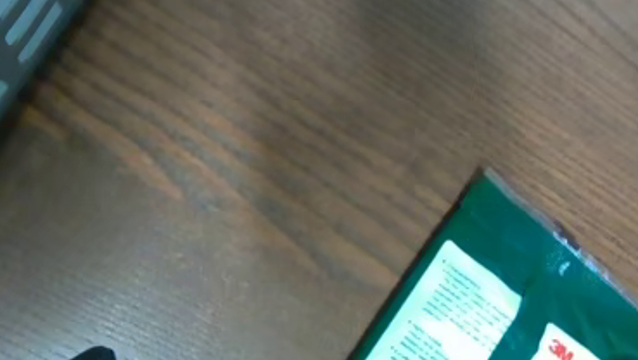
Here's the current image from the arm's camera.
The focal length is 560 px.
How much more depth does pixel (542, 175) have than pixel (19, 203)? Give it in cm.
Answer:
5.0cm
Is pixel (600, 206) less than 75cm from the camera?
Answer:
yes
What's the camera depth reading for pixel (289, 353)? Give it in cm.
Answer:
27.0cm
